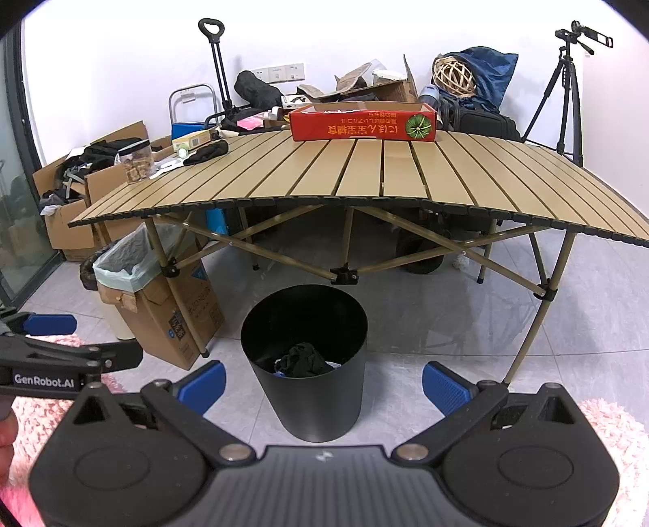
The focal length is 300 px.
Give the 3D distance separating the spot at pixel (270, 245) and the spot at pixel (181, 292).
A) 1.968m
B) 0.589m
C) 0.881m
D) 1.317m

B) 0.589m

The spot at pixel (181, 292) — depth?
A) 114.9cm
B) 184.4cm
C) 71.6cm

C) 71.6cm

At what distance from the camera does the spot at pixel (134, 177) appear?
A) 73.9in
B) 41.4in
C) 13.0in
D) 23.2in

D) 23.2in

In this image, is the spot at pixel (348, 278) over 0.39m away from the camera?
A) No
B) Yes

B) Yes

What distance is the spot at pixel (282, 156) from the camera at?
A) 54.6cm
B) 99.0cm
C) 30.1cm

A) 54.6cm

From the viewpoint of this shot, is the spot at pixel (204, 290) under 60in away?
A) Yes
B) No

A) Yes

